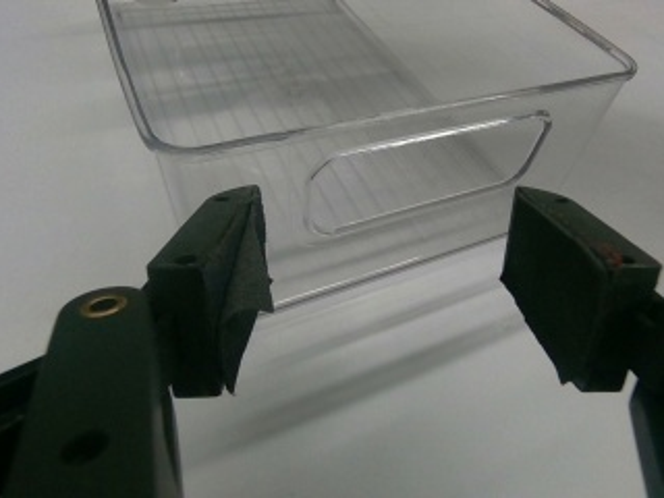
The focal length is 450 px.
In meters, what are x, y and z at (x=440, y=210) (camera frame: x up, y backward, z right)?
(0.017, -0.203, 0.050)

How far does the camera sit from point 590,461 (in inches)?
5.41

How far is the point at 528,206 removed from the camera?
0.308ft

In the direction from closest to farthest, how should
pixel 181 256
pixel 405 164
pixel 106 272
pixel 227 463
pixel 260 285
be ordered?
pixel 181 256 < pixel 260 285 < pixel 227 463 < pixel 106 272 < pixel 405 164

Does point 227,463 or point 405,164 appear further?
point 405,164

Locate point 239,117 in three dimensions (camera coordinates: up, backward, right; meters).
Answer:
(0.068, -0.235, -0.047)

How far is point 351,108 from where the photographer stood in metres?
0.248

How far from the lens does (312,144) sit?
0.359ft

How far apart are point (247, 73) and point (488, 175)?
0.483 ft

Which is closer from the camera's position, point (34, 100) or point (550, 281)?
point (550, 281)

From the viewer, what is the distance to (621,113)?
0.902 feet

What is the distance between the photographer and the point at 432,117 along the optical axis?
0.120 m

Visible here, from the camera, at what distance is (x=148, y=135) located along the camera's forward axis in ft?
0.328

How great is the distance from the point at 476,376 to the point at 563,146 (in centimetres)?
9.0

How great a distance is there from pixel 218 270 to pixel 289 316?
85 millimetres

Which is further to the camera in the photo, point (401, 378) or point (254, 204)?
point (401, 378)

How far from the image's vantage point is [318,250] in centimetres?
18.3

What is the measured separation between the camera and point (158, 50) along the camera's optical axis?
0.268 metres

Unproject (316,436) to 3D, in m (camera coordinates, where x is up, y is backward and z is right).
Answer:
(-0.057, -0.138, -0.005)

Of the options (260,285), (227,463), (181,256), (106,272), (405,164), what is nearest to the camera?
(181,256)

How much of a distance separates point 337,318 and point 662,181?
0.661ft

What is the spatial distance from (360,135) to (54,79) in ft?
0.683
